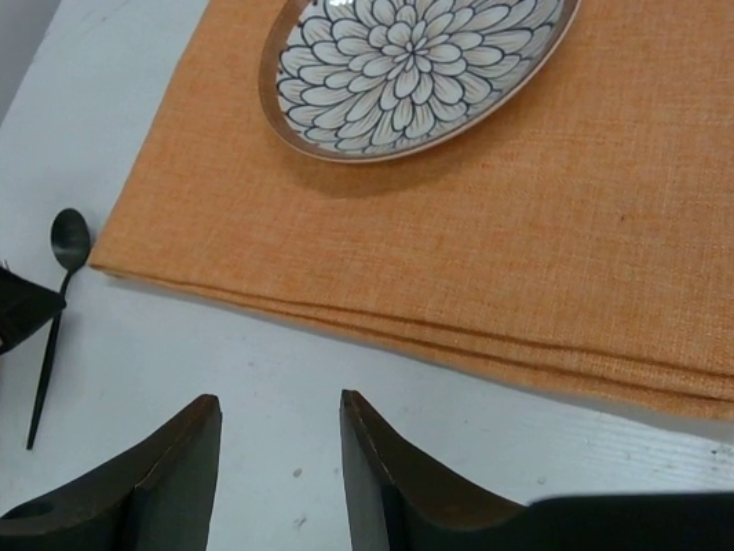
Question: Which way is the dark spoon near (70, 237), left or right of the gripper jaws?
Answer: left

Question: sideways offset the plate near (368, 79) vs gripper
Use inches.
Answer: 2.1in right

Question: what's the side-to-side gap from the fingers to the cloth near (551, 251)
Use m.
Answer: 0.132m right

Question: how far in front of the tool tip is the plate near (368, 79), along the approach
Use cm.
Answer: 28.7cm

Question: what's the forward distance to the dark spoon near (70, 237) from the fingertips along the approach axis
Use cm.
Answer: 28.3cm

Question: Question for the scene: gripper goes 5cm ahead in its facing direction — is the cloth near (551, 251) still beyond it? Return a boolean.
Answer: true

